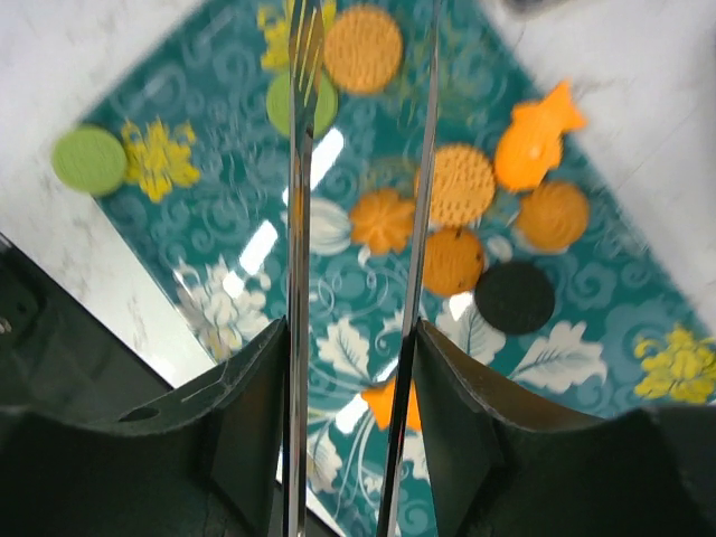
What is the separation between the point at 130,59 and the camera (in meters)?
0.295

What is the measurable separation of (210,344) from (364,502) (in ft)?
0.517

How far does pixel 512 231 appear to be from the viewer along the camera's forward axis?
26.9 cm

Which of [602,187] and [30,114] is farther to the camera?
[30,114]

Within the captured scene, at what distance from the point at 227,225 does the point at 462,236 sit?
0.155 metres

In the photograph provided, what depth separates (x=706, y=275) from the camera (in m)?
0.261

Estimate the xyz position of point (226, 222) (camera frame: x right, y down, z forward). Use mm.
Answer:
(-88, -32, 296)

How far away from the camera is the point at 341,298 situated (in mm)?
291

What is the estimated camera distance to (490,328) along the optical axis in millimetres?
280

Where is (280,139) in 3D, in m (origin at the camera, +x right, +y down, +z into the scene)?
(-0.049, -0.084, 0.283)

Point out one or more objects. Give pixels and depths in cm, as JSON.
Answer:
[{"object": "orange flower", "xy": [382, 219], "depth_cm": 27.0}, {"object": "orange fish", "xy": [538, 140], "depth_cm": 24.1}, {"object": "black disc", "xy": [515, 299], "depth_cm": 26.3}, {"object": "ridged orange round", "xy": [360, 48], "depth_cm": 25.7}, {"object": "green disc", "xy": [88, 158], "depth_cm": 28.8}]

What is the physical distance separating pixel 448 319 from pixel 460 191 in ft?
0.268

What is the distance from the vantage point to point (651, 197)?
0.260 m

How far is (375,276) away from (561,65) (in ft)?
0.554

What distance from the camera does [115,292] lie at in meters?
0.322

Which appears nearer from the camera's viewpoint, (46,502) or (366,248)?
(46,502)

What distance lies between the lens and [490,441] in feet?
0.205

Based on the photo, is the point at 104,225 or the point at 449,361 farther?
the point at 104,225
